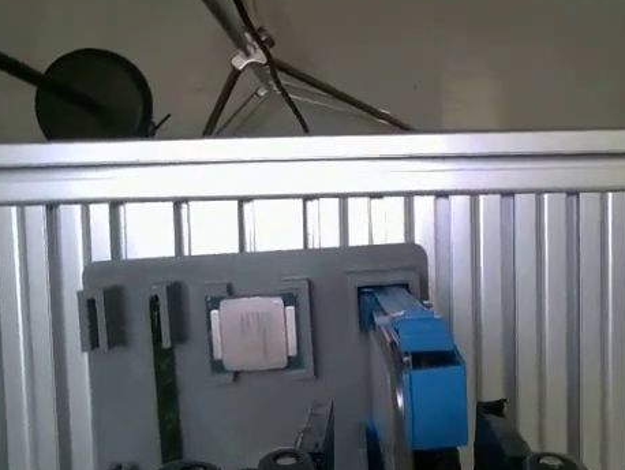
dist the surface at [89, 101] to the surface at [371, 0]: 0.614 m
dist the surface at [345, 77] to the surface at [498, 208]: 0.885 m
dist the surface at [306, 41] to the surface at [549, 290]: 0.966 m
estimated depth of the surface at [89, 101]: 1.063 m
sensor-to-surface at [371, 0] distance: 1.170 m
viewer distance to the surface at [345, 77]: 1.153 m
